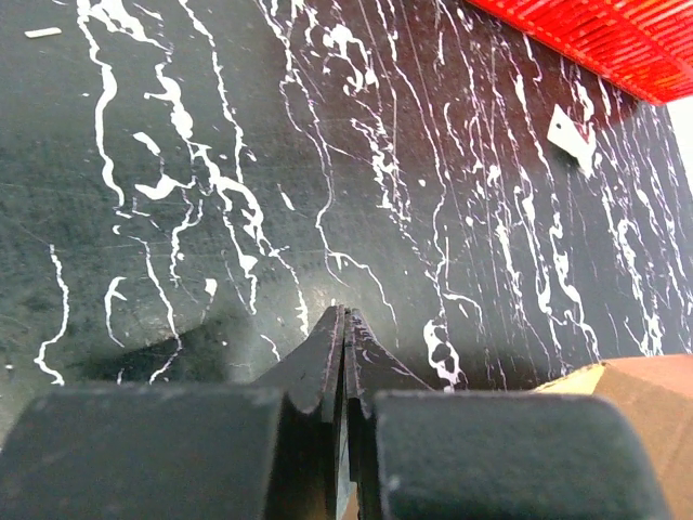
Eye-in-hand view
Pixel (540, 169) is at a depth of 36.7 cm.
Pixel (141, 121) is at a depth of 18.2 cm.
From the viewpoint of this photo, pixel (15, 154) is 15.5 cm away.
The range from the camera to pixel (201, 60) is 20.2 cm.
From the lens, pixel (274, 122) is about 22.0 cm away.
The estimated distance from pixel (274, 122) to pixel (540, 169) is 25.4 cm.
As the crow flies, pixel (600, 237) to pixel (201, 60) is 38.8 cm.
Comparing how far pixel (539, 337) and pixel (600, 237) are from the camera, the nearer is pixel (539, 337).
